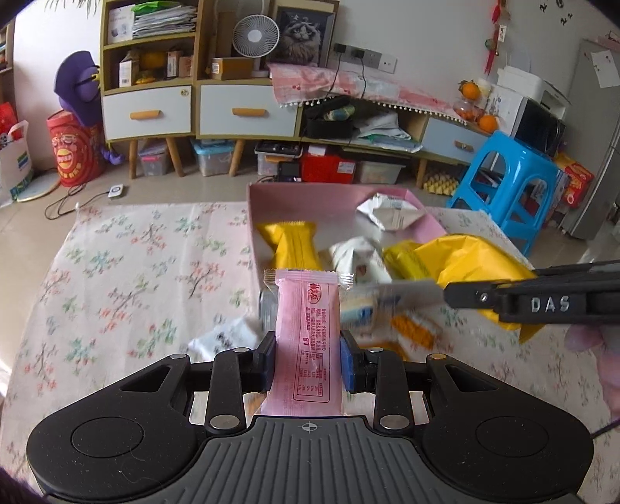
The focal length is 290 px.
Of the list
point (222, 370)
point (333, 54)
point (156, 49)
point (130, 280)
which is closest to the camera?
point (222, 370)

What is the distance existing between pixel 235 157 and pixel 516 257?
103.1 cm

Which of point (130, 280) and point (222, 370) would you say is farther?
point (130, 280)

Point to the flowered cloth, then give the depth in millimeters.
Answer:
[128, 271], 289 millimeters

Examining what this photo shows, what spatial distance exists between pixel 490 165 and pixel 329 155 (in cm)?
87.1

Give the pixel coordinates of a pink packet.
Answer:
(308, 333)

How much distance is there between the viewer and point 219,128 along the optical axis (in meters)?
0.95

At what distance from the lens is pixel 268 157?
1095 millimetres

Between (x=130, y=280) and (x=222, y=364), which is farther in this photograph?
(x=130, y=280)

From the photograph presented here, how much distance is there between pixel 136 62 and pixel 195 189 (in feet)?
1.97

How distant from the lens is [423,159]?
1.21 m

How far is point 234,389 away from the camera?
0.07 metres

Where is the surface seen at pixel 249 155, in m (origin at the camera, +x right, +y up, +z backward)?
(-0.261, 0.476, -1.145)

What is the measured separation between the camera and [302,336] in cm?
13.5

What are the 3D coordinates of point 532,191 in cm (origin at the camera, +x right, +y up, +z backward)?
(138.6, 47.9, -137.2)

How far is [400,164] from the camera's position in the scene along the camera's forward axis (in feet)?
3.98

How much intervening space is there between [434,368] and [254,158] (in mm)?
1228

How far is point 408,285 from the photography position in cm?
27.5

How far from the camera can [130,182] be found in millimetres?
1006
